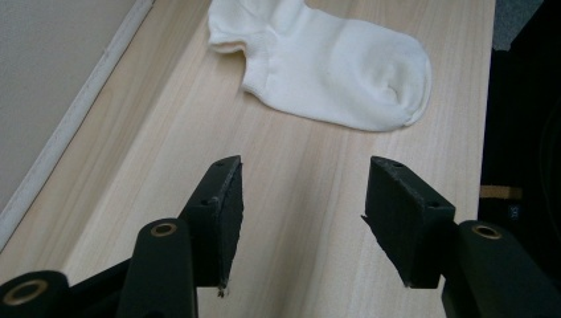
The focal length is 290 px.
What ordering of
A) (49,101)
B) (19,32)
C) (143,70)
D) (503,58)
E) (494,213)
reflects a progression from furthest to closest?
1. (503,58)
2. (494,213)
3. (143,70)
4. (49,101)
5. (19,32)

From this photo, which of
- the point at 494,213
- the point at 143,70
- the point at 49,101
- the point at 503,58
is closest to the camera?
the point at 49,101

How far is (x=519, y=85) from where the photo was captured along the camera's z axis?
11.49 inches

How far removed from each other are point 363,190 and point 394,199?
8.5 cm

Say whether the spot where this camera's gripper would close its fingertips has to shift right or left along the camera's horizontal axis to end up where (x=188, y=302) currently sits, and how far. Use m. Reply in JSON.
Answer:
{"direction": "left", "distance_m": 0.025}

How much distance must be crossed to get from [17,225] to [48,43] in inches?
3.93

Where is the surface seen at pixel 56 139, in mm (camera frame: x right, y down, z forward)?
(-131, -11, 166)

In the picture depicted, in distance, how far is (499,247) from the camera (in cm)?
6.1

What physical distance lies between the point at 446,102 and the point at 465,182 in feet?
0.175

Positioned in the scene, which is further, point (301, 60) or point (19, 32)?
point (301, 60)

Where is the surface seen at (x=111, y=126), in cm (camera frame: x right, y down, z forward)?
(-10.4, -2.0, 17.6)

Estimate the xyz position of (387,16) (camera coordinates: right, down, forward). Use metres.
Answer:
(0.077, -0.104, 0.208)

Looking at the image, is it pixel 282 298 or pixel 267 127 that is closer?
pixel 282 298

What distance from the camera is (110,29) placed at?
182mm

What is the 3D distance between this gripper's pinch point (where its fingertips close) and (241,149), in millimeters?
70

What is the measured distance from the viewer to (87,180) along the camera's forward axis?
165 millimetres

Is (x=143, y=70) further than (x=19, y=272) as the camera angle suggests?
Yes

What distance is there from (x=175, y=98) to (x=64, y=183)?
0.264 ft

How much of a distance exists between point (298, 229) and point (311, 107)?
0.075 meters

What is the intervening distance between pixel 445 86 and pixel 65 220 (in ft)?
0.808

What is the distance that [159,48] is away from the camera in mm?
195

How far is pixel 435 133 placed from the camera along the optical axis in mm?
180

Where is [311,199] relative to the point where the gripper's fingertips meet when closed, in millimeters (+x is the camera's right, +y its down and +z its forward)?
(8, 16, 52)

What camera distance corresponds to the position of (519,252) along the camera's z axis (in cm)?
6.0

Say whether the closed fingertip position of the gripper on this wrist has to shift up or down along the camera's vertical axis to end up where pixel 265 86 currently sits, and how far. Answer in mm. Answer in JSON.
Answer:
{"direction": "up", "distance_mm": 54}

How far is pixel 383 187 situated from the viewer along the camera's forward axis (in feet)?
0.299

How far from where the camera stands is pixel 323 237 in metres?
0.159
